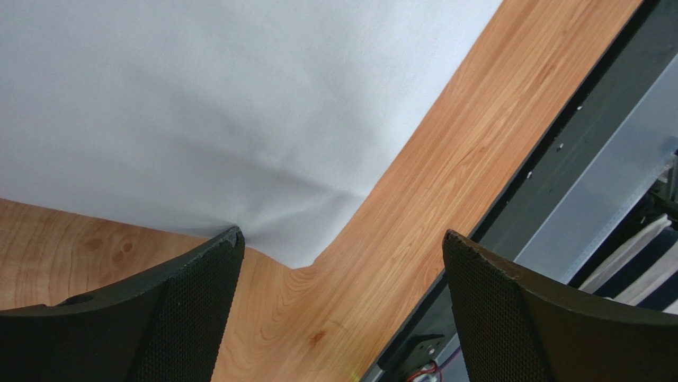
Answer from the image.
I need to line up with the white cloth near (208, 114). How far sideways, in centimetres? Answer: I need to move sideways to line up with the white cloth near (208, 114), and the move is 4.2 cm to the left.
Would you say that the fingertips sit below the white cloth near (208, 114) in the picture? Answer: Yes.
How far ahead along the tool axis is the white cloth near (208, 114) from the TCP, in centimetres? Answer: Counting only the direction the gripper points, the white cloth near (208, 114) is ahead of the jaw tips by 0.8 cm.
